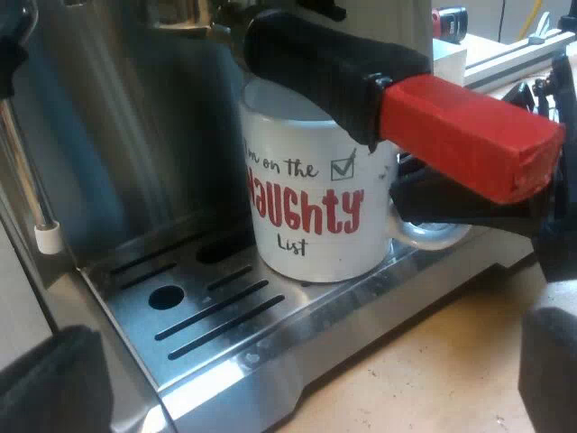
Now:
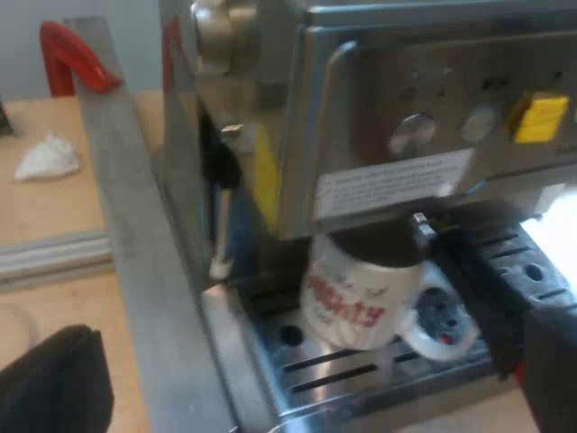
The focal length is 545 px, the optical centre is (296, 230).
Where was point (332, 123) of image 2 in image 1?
out of view
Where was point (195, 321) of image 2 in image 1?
[33, 323]
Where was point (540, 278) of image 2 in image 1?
hidden
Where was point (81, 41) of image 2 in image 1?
out of view
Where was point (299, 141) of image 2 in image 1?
out of view
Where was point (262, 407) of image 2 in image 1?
[131, 389]
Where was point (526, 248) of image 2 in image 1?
hidden
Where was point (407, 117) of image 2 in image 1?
out of view
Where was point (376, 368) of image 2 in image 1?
[282, 300]
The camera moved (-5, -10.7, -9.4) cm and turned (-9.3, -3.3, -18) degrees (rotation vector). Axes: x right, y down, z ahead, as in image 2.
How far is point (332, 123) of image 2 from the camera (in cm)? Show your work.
In image 1: out of view, so can't triangulate
Depth by eye ≈ 18.6 cm
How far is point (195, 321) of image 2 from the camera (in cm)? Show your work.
In image 1: (33, 323)
Lens distortion: small
With the camera's turn undone = (33, 323) rotated by (9.3, 3.3, 18) degrees = (69, 156)
Disparity in y = 156 - 321 = -165 px
Pixels from centre = 156 - 230 = -74 px
Depth = (focal length · move down - pixels from centre · move ahead) / disparity = (545 · (-10.7) - (-74) · (-9.4)) / (-165) = (-5831.5 - 695.6) / (-165) = -6527.1 / (-165) = 39.6 cm
